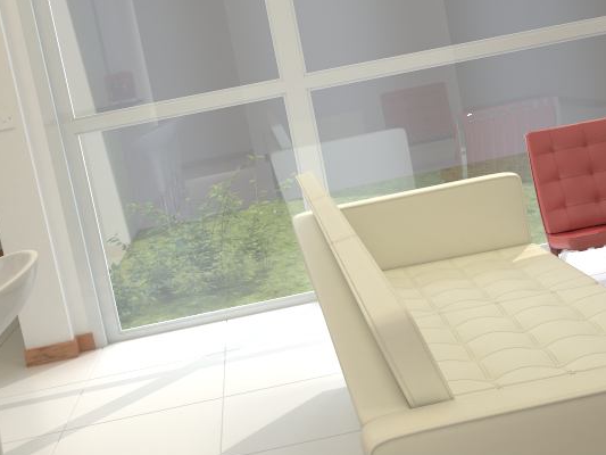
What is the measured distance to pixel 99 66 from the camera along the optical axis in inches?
216

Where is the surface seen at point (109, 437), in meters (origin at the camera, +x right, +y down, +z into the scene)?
(-0.80, 0.86, 4.21)

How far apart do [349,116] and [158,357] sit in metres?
1.68

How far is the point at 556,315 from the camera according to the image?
10.5ft

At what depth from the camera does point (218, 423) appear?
412 centimetres

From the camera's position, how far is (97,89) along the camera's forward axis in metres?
5.51

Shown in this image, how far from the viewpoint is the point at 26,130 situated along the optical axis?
5.40m

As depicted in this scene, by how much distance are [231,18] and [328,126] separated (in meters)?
0.80

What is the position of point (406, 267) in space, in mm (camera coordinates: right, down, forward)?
(430, 166, 4186)

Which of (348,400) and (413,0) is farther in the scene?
(413,0)

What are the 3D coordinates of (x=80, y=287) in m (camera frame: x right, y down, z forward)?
(-1.23, 0.33, 5.61)

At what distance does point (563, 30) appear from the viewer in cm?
560

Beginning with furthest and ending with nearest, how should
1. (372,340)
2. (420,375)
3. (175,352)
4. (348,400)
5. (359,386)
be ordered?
(175,352) → (348,400) → (372,340) → (359,386) → (420,375)

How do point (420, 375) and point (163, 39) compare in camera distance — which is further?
point (163, 39)

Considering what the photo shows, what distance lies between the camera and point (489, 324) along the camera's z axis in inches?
126

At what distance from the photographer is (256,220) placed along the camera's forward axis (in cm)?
568

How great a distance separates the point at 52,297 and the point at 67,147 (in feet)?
2.69

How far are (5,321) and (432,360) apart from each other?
124cm

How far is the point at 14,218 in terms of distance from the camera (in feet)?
17.8

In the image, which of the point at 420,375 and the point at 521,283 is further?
the point at 521,283

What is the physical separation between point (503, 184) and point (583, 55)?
183cm

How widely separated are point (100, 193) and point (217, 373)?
1.40 metres

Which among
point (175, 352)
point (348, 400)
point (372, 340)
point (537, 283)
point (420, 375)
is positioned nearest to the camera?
point (420, 375)
